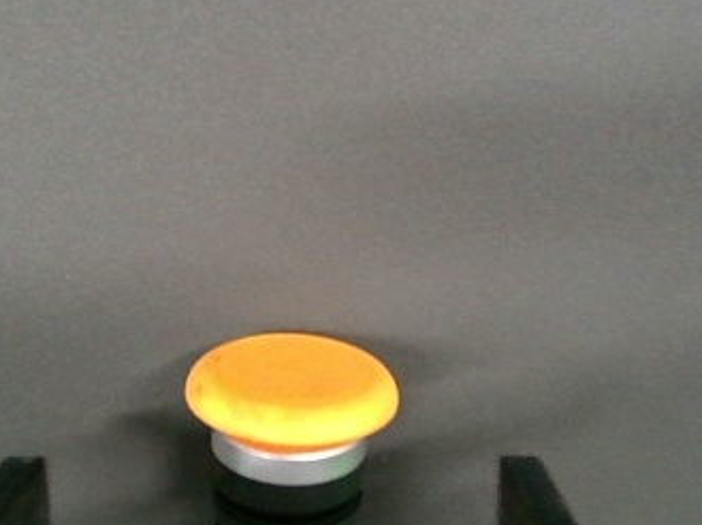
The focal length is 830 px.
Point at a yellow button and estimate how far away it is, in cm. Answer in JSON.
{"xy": [284, 389], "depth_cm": 14.9}
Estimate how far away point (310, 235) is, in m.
0.167
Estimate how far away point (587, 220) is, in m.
0.170
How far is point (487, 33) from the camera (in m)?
0.160
